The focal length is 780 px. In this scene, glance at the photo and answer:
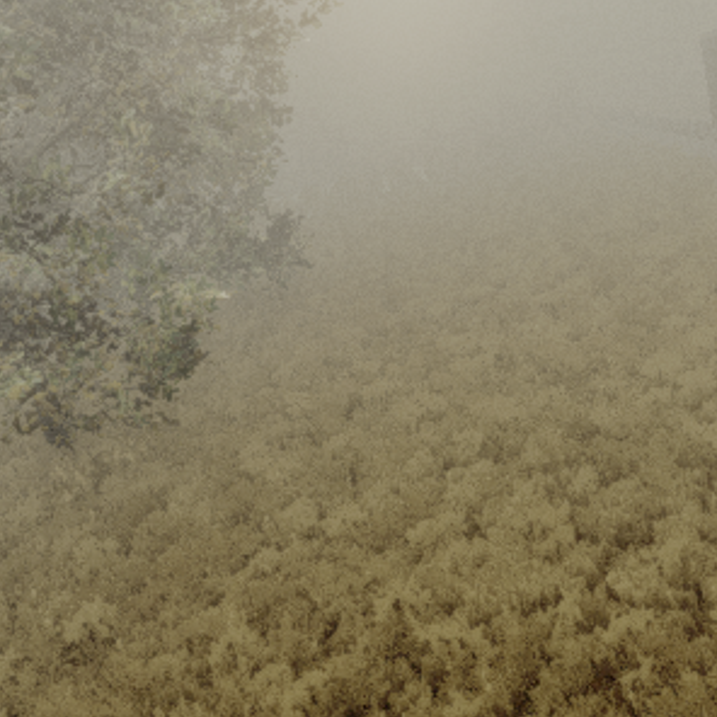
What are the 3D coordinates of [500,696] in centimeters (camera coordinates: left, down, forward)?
(-138, 309, 762)

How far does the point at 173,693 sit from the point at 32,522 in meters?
5.87

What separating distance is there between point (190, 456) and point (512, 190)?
23764mm

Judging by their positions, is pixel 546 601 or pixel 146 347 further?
pixel 146 347

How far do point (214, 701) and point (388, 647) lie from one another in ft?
5.69

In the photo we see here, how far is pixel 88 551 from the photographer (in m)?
12.0

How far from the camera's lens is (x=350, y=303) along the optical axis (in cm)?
2292

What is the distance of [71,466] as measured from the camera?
50.3 ft

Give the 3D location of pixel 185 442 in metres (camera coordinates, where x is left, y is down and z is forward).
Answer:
(2.97, 1.38, 15.02)

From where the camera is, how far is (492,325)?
1698 cm

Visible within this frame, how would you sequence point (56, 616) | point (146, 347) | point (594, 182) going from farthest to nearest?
1. point (594, 182)
2. point (146, 347)
3. point (56, 616)

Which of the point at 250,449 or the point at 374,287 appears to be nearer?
the point at 250,449

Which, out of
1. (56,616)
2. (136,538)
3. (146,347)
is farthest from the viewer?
(146,347)

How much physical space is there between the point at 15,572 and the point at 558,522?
7.74 meters

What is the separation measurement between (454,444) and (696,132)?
30.6 meters

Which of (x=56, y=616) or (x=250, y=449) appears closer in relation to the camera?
(x=56, y=616)

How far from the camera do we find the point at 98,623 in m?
10.3

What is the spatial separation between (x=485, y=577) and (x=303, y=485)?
420cm

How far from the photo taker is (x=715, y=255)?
17344 mm

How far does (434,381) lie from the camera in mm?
14794

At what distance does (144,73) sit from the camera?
1406 centimetres
